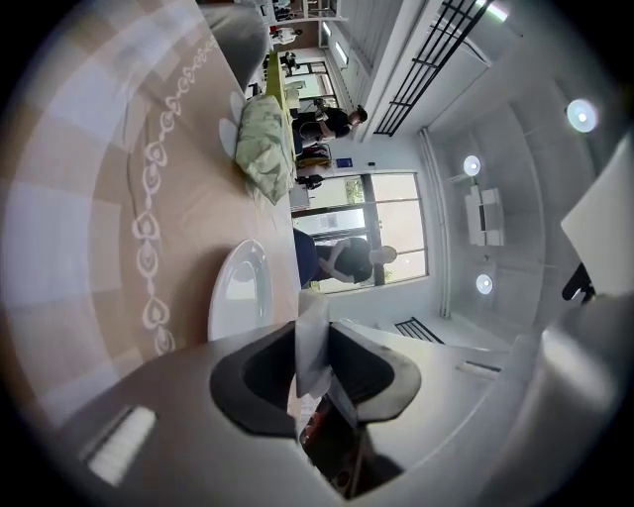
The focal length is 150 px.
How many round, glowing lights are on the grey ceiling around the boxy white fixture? Three
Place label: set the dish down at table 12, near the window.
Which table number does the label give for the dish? The label says the dish goes at table 12.
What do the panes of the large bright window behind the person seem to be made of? Glass
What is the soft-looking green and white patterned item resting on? It is resting on the table covered with a beige patterned cloth.
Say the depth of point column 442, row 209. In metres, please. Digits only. 3.48
